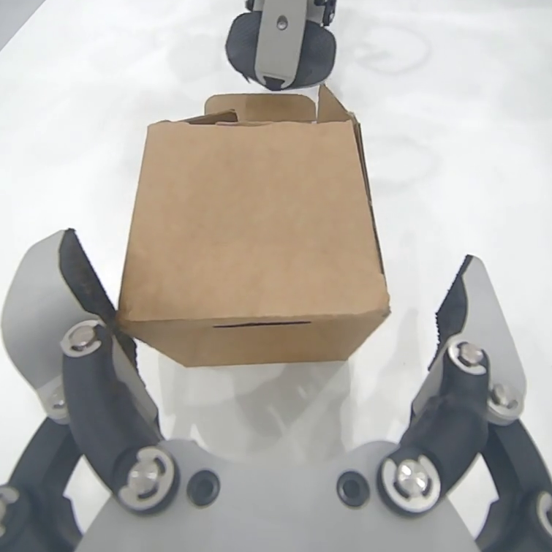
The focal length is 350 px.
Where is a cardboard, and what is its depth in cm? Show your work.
Position in the image: (254, 259)
Opposite edges: (130, 232), (374, 222)
Size in pixels = sqrt((374 - 130)^2 + (232 - 222)^2) = 244 px
True size ≈ 7.8 cm
Depth = focal length * true size / size in pixels = 350 * 7.8 / 244 = 11.2 cm
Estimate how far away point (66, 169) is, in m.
0.226
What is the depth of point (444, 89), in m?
0.268
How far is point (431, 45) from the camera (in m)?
0.294
